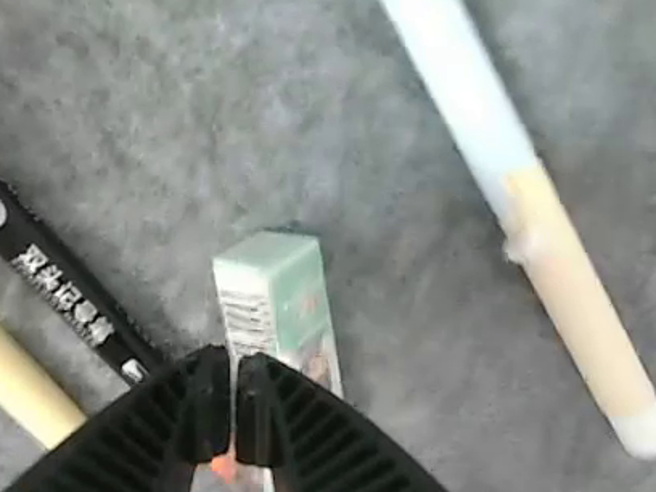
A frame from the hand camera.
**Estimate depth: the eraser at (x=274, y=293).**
13.6 cm

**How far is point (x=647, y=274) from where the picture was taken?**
16.2 cm

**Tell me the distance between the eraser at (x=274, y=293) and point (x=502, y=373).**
6.3 cm

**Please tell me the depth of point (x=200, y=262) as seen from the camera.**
15.1 cm

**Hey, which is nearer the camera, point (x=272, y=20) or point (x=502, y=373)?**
point (x=272, y=20)

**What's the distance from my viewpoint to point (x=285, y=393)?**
11.8 cm

